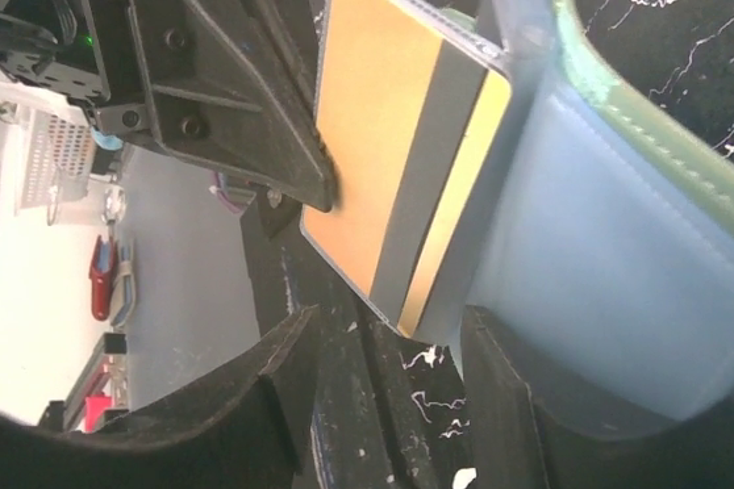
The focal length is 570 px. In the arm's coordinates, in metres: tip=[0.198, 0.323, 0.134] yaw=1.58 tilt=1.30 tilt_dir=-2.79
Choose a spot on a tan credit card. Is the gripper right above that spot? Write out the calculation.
Tan credit card: at (415, 91)
Where the gripper would land: (396, 313)
Gap right in the image: about 0.036 m
Gap up in the image: about 0.042 m
Image right, in the arm's axes = (cos(yaw), sin(yaw)) = (cos(1.58), sin(1.58)) = (-0.009, 1.000)
Image up, in the arm's axes = (-sin(yaw), cos(yaw)) = (-1.000, -0.009)
Move = gap right * image right + gap up * image up = 0.036 * (-0.009, 1.000) + 0.042 * (-1.000, -0.009) = (-0.042, 0.036) m
New position = tip + move = (0.198, 0.323) + (-0.042, 0.036) = (0.156, 0.359) m
Length of the move = sqrt((-0.042)^2 + 0.036^2) = 0.055 m
Lined up (within 0.02 m)? 0.055 >= 0.02, so no
